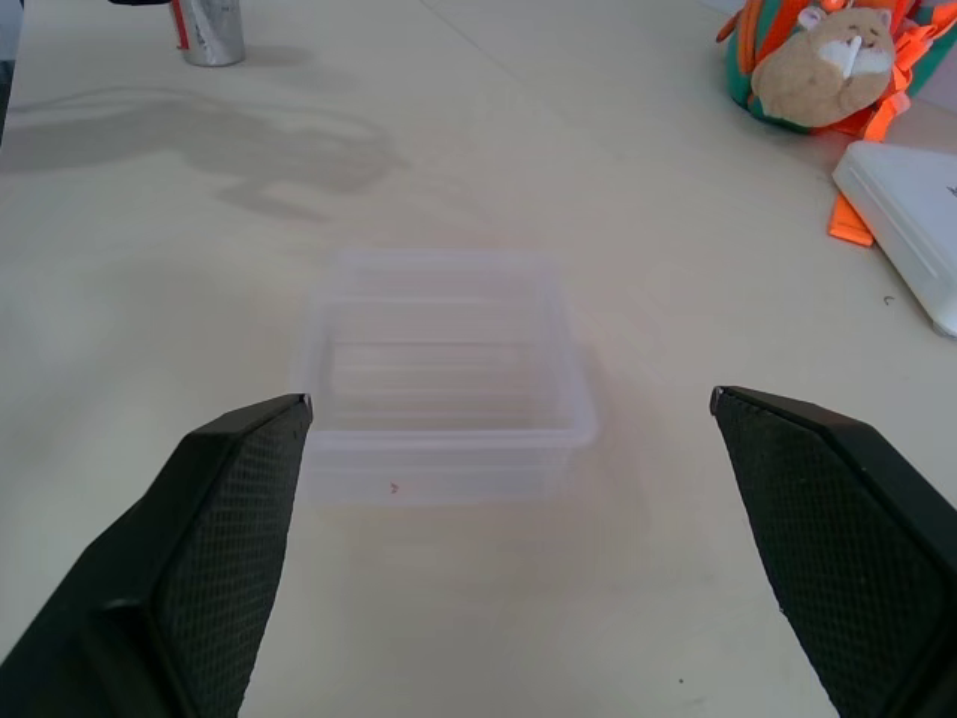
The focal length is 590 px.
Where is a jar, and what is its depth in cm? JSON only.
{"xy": [211, 29], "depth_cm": 46.2}
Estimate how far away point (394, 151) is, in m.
0.41
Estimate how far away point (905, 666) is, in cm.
5.9
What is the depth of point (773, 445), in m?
0.08
